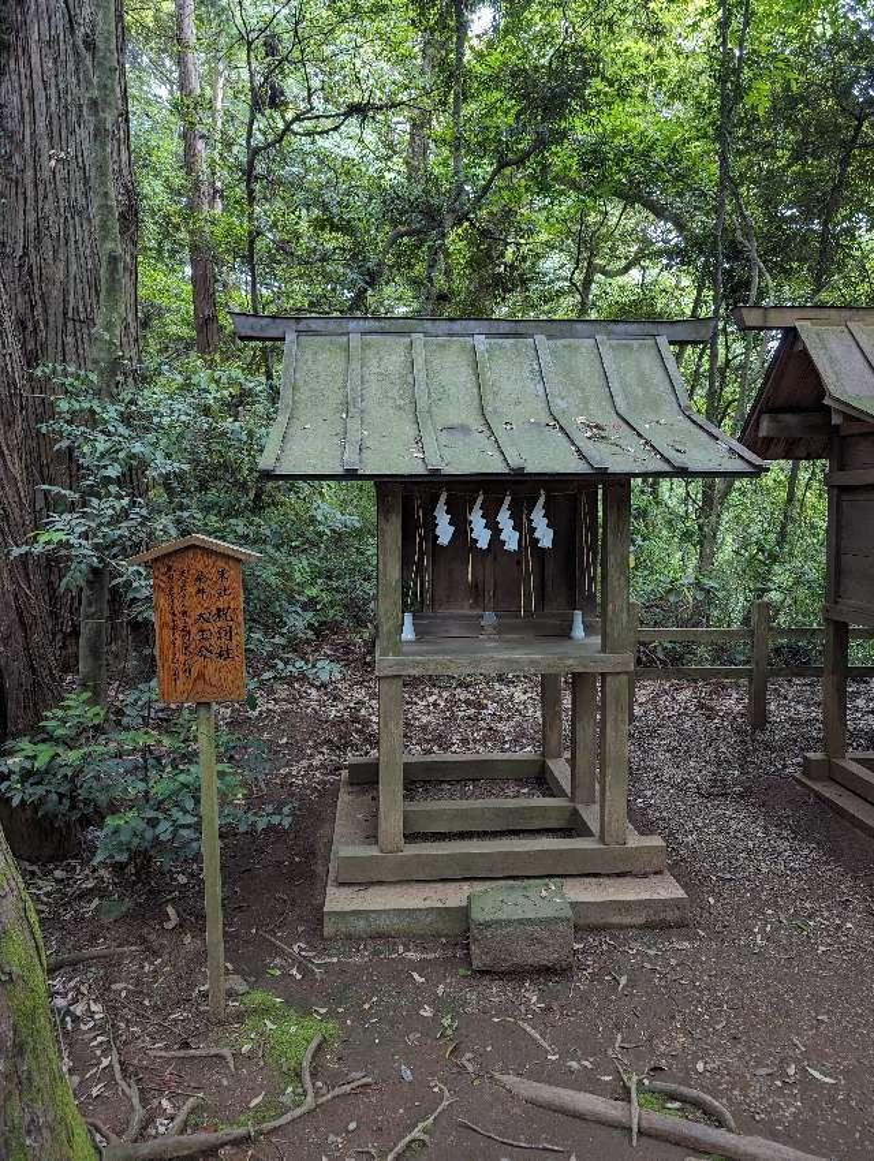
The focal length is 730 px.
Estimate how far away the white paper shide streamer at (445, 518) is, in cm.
460.2
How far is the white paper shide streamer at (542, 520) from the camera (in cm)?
466.8
